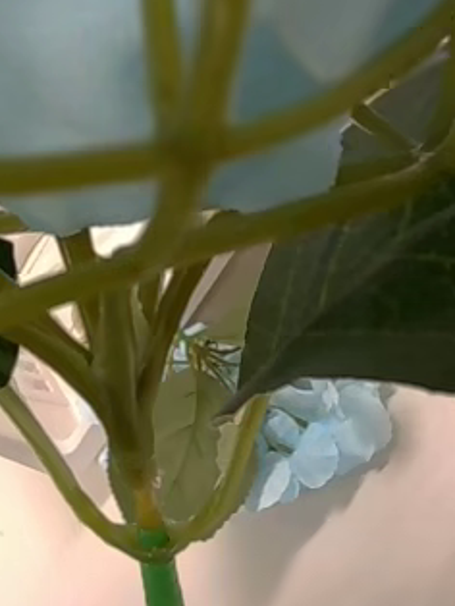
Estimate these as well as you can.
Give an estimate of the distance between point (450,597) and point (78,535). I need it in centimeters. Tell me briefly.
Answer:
Just about 29.3 cm.
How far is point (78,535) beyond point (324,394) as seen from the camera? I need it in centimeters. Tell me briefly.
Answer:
15.1 cm more distance.
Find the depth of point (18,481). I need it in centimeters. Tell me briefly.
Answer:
63.7 cm.
